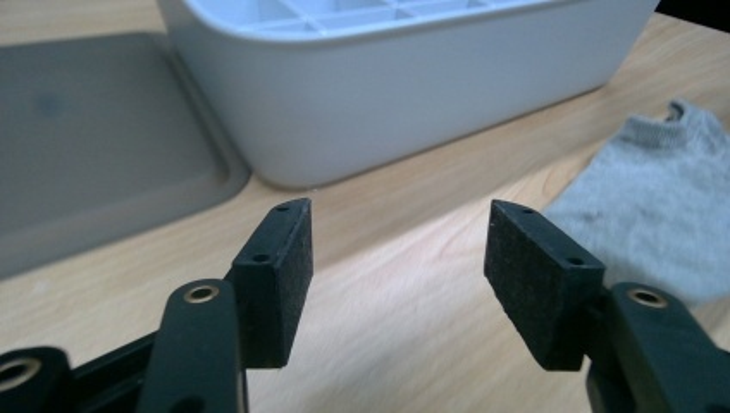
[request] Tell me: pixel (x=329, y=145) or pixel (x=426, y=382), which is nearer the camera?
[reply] pixel (x=426, y=382)
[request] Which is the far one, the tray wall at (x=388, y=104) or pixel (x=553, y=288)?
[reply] the tray wall at (x=388, y=104)
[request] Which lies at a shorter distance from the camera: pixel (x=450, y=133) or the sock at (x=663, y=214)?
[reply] the sock at (x=663, y=214)
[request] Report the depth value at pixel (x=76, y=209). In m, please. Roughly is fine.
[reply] about 0.17 m
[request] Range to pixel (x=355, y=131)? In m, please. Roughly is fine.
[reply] about 0.17 m
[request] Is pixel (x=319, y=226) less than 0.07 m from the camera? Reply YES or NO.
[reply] NO
